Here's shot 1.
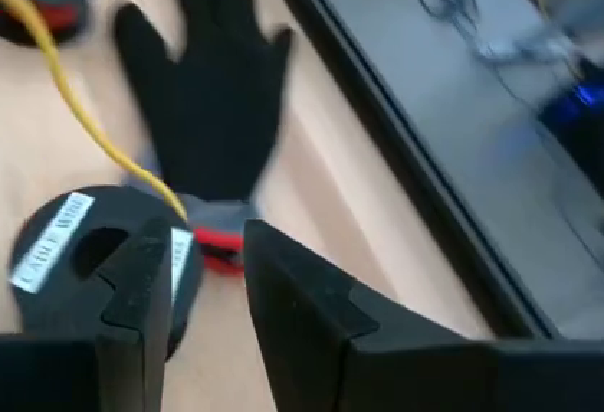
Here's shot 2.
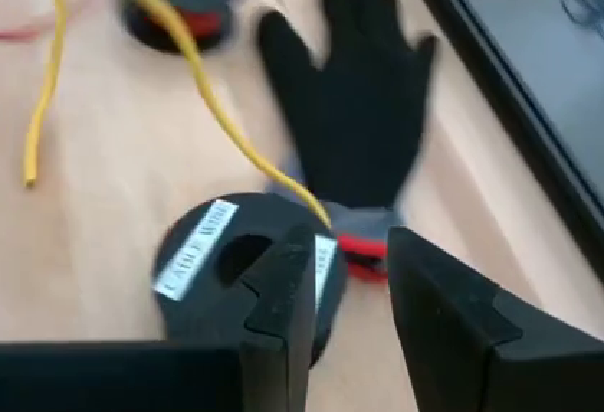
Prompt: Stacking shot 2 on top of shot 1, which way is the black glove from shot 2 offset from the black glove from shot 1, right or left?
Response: Right

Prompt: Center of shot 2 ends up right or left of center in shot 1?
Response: Left

